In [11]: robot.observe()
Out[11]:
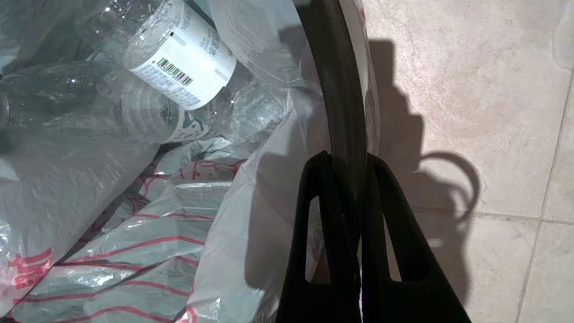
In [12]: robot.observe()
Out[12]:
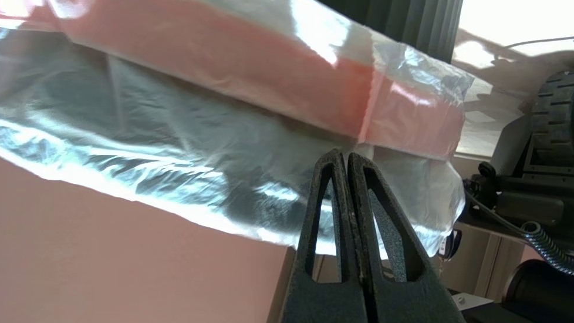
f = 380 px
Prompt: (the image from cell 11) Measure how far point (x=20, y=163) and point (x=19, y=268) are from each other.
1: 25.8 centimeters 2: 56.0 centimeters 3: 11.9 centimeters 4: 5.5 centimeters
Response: 4: 5.5 centimeters

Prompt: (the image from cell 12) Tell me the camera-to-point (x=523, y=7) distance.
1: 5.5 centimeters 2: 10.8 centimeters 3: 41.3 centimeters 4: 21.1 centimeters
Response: 3: 41.3 centimeters

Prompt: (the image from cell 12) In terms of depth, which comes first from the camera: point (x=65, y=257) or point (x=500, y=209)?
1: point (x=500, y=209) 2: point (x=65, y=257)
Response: 1: point (x=500, y=209)

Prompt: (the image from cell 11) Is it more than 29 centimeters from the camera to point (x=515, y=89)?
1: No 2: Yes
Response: 2: Yes

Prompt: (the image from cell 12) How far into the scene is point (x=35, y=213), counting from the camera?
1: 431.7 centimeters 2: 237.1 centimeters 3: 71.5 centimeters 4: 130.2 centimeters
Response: 3: 71.5 centimeters

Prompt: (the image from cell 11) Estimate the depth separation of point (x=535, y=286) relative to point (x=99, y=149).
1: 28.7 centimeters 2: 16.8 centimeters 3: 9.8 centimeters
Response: 2: 16.8 centimeters

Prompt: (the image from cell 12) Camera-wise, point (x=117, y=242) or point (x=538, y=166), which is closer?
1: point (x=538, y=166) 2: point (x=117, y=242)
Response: 1: point (x=538, y=166)

